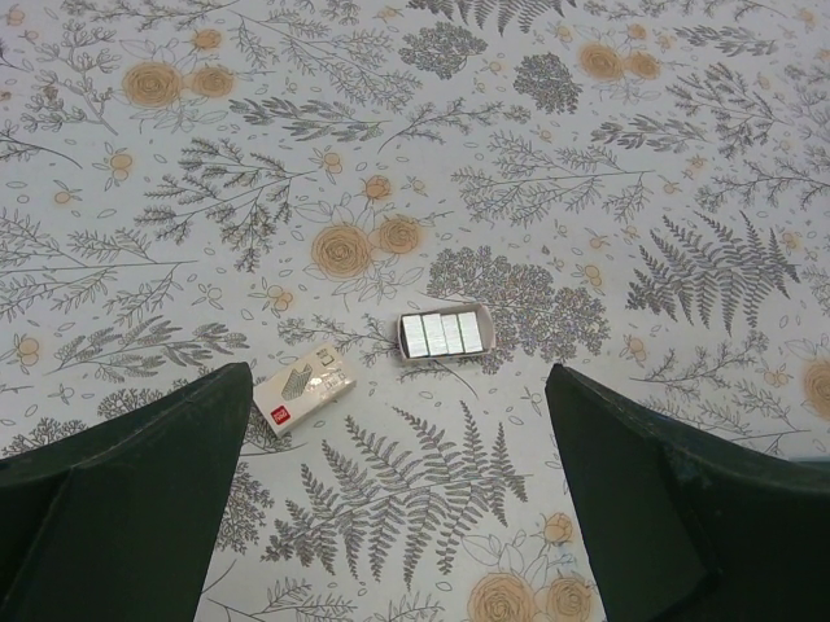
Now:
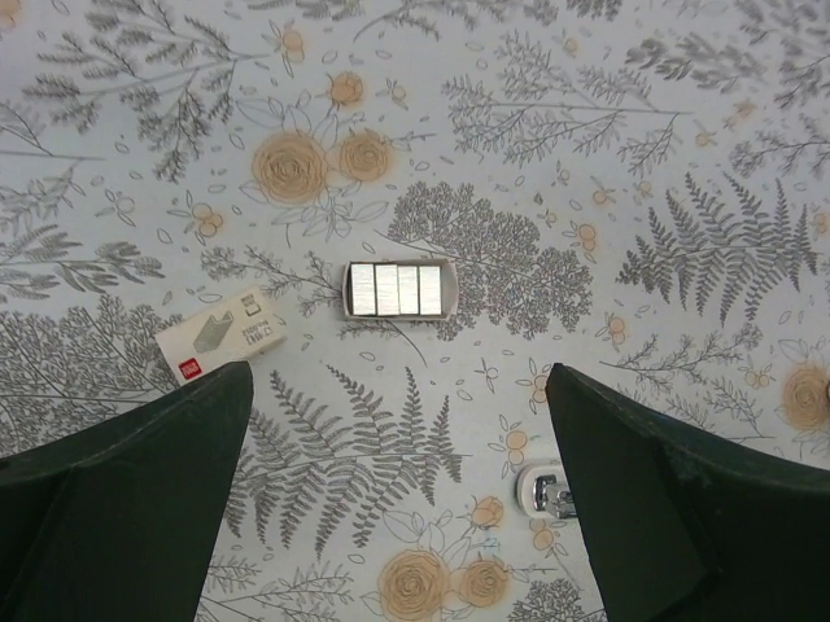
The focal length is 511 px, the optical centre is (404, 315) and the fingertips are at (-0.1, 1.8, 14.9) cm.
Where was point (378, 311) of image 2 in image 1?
[430, 352]
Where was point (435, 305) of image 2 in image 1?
[476, 343]
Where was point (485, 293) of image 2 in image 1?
[516, 330]
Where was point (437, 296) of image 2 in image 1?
[477, 335]
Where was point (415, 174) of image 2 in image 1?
[441, 243]
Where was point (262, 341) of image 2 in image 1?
[338, 385]
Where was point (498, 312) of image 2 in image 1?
[531, 346]
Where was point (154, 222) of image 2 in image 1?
[238, 304]
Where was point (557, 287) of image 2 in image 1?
[576, 318]
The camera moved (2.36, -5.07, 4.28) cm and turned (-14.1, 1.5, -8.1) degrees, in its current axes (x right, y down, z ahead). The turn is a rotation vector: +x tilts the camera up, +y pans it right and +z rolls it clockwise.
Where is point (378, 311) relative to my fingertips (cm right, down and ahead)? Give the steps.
In image 1: (430, 352)
Lens distortion: small
Corrected for the turn = (430, 352) rotated by (14.1, -1.5, 8.1) degrees = (420, 228)
Shift in y = 228 - 311 = -83 px
Pixels from centre = 228 - 315 = -87 px
Depth = (focal length * move down - pixels from centre * move ahead) / shift = (511 * (-5.07) - (-87) * 4.28) / (-83) = (-2590.77 - (-372.36)) / (-83) = -2218.41 / (-83) = 26.7 cm
Right of the camera = (x - centre x) * depth / focal length = (378 - 404) * 26.7 / 511 = -1.4 cm
Down from the camera = (y - centre y) * depth / focal length = (311 - 315) * 26.7 / 511 = -0.2 cm
Offset = (right, down, depth) - fingertips = (-1.4, -0.2, 26.7) - (-0.1, 1.8, 14.9) = (-1.3, -2.0, 11.8) cm
Between the fingers? no
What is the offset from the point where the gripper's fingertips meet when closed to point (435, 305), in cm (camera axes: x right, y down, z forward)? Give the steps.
In image 1: (476, 343)
Lens distortion: small
Corrected for the turn = (476, 343) rotated by (14.1, -1.5, 8.1) degrees = (468, 226)
Shift in y = 226 - 305 = -79 px
Pixels from centre = 226 - 315 = -89 px
Depth = (focal length * move down - pixels from centre * move ahead) / shift = (511 * (-5.07) - (-89) * 4.28) / (-79) = (-2590.77 - (-380.92)) / (-79) = -2209.85 / (-79) = 28.0 cm
Right of the camera = (x - centre x) * depth / focal length = (435 - 404) * 28.0 / 511 = 1.7 cm
Down from the camera = (y - centre y) * depth / focal length = (305 - 315) * 28.0 / 511 = -0.5 cm
Offset = (right, down, depth) - fingertips = (1.7, -0.5, 28.0) - (-0.1, 1.8, 14.9) = (1.8, -2.3, 13.1) cm
Between the fingers? no
